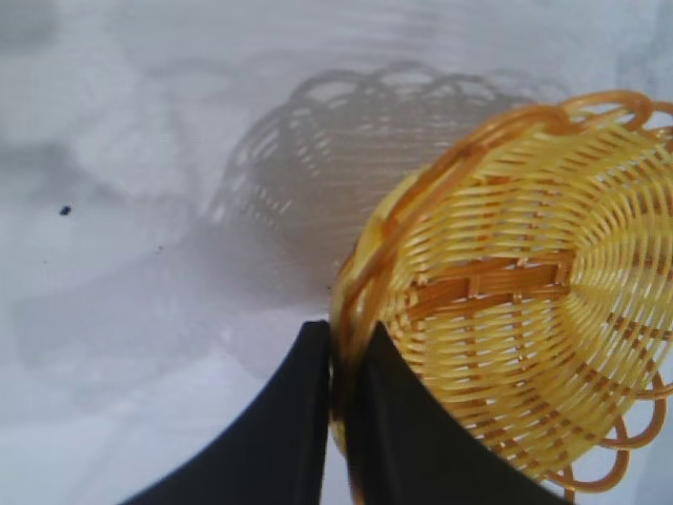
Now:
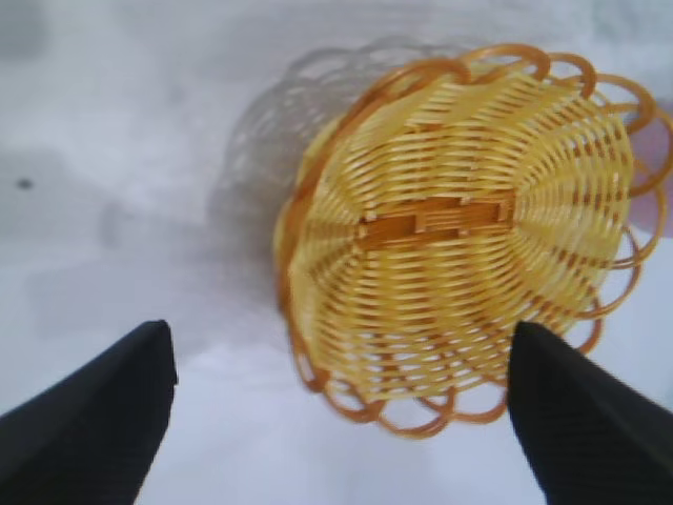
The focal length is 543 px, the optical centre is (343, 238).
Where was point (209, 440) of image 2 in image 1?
hidden
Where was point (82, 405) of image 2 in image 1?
on the gripper
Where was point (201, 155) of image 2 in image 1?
[196, 175]
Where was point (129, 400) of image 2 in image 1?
on the gripper
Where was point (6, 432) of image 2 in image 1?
on the gripper
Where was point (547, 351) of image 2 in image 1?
on the gripper
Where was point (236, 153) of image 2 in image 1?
[233, 174]
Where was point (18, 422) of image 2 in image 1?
on the gripper
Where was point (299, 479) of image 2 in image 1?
out of view
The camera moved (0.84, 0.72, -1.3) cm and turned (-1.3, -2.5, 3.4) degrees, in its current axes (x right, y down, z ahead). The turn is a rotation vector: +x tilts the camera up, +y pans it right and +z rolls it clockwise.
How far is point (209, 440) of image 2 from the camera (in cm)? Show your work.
In image 1: hidden, so can't triangulate
Estimated depth ≈ 21.5 cm
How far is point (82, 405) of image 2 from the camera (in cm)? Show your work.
In image 1: it moves with the camera, so can't triangulate
Estimated depth ≈ 8.5 cm
